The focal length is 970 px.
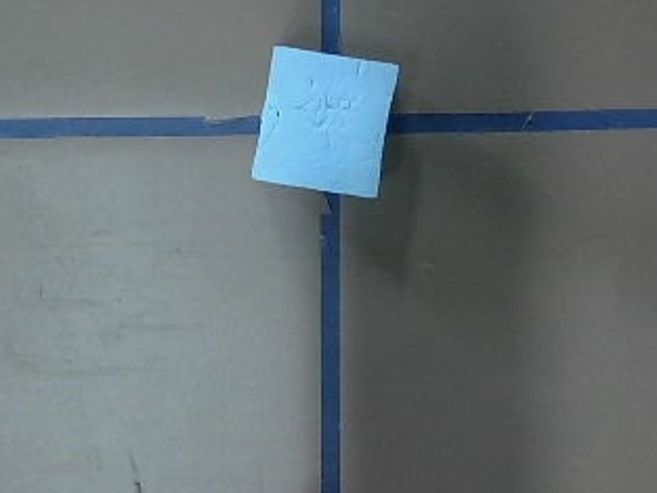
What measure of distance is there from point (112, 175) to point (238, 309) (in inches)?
3.76

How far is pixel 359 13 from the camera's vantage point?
19.17 inches

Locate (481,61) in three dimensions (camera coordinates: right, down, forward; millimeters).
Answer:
(77, -93, 494)

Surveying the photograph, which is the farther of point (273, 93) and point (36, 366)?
point (36, 366)

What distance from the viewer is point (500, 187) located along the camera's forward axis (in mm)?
505

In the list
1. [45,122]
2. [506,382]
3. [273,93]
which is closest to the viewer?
[273,93]

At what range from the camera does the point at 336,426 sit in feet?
1.709

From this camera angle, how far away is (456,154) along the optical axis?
50.1 centimetres

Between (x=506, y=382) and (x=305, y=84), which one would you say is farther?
(x=506, y=382)

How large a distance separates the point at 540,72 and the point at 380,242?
0.385ft

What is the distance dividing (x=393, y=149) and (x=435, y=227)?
1.80 inches

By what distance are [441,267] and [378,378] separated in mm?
67

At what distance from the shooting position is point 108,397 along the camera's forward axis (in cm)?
51.2

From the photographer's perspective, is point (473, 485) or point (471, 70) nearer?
point (471, 70)

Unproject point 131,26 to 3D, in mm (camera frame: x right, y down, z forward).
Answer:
(-99, -111, 481)

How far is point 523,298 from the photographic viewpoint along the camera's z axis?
51.5 centimetres

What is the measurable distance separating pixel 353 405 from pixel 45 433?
164mm

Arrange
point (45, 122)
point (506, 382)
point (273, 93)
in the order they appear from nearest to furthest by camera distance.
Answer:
point (273, 93)
point (45, 122)
point (506, 382)

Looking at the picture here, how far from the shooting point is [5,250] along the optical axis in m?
0.496

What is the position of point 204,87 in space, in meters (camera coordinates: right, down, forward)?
(-0.063, -0.081, 0.488)

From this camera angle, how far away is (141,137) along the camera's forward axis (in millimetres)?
491

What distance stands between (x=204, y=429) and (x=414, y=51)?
0.739ft

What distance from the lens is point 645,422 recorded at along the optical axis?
52.9 cm
